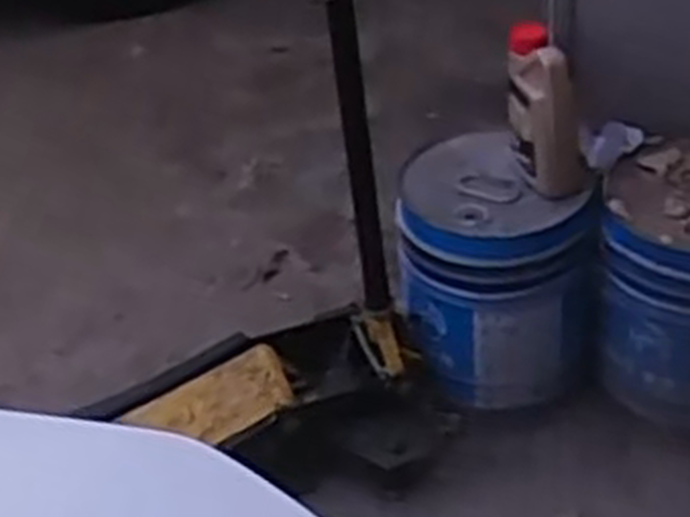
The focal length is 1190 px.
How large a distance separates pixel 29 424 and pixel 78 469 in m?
0.054

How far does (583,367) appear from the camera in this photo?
1.668 meters

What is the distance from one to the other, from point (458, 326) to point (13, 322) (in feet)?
2.646

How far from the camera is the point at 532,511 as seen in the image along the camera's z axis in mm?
1598

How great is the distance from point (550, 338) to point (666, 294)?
0.558 feet

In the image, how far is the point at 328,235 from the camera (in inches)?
91.60

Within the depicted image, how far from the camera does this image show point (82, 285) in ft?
7.438

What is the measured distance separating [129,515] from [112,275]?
65.11 inches

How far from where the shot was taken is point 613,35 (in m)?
1.637

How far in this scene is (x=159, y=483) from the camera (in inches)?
21.70

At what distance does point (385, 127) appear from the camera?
2521 mm

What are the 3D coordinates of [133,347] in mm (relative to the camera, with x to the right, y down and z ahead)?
(-341, 142, 1940)

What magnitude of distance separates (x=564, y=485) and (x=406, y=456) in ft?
0.719

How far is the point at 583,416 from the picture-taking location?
1651 millimetres

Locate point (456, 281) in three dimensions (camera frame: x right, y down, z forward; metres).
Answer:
(0.153, 0.031, 1.619)

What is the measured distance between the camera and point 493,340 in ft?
5.380

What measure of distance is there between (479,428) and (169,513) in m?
1.155

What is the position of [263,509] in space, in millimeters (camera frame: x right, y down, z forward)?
(-38, 116, 559)
